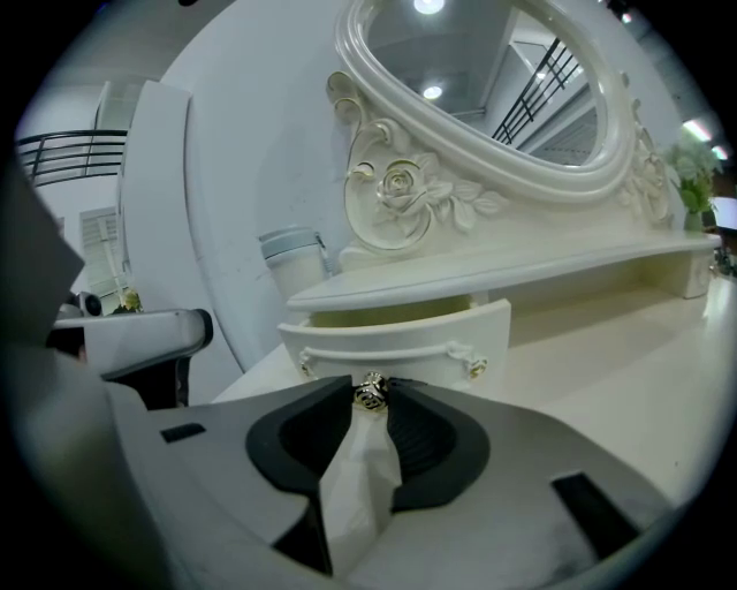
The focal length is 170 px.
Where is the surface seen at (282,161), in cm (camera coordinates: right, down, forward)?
(-18.6, -28.2, 30.1)

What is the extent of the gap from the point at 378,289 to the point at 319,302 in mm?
56

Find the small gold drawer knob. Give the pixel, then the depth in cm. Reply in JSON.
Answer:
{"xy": [372, 392], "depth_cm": 9.9}

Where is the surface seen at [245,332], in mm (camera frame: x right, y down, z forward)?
(-418, 137, 513)

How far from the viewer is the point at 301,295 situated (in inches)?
6.93

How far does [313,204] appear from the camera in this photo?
31.1cm

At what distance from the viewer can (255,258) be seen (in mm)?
400

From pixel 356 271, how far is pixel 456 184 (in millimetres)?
181

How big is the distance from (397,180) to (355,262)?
12.9 cm

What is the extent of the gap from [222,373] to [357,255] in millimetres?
744

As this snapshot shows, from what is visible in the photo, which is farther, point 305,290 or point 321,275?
point 321,275

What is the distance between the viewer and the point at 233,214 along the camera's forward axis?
0.38 m

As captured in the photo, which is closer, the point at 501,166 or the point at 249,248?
the point at 501,166

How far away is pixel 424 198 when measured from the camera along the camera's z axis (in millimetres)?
198

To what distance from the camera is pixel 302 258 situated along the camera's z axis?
0.24 metres

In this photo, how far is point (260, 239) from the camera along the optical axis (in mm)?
230

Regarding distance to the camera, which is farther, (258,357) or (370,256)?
(258,357)

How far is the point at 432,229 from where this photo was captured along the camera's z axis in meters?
0.22
